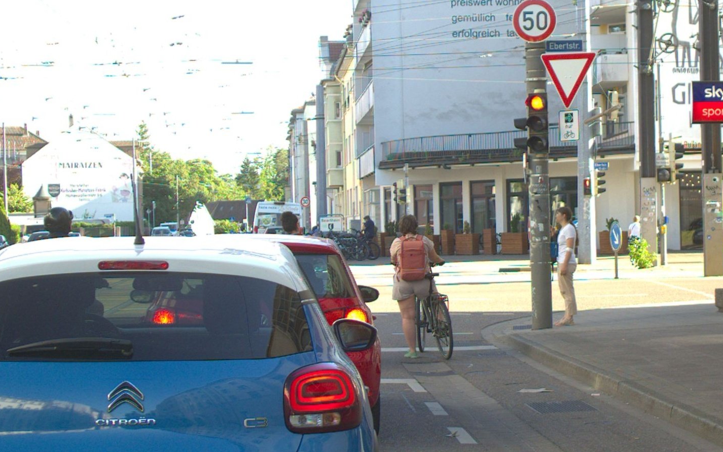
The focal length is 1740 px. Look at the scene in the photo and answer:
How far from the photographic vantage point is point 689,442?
39.3ft

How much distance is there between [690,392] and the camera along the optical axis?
1414 cm

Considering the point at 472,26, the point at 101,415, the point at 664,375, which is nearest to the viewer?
the point at 101,415

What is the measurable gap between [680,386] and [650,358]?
2.73 meters

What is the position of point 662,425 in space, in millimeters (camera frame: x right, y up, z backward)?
(2276, -1499, -13102)

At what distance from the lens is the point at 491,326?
25308 mm

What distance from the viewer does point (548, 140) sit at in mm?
74255

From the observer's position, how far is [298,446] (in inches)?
223

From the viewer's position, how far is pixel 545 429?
43.4ft

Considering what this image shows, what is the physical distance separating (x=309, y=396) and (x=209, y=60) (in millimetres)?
35610

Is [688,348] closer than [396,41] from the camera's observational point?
Yes

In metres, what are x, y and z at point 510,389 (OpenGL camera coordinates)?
(1.41, -1.54, -16.40)

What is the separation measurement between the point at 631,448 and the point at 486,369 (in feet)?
24.0

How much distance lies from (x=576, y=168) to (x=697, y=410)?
183 ft

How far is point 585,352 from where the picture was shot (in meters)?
18.6

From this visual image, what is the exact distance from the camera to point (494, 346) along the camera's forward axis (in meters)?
21.6

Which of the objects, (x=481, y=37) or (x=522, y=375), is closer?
(x=522, y=375)

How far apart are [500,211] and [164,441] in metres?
66.2

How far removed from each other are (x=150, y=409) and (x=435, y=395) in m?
10.6

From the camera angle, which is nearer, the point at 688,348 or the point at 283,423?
the point at 283,423

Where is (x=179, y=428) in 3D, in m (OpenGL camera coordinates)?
(-0.59, -0.65, -5.58)

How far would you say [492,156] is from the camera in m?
67.3

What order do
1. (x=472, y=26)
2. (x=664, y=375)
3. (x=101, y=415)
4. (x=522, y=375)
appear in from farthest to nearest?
(x=472, y=26)
(x=522, y=375)
(x=664, y=375)
(x=101, y=415)
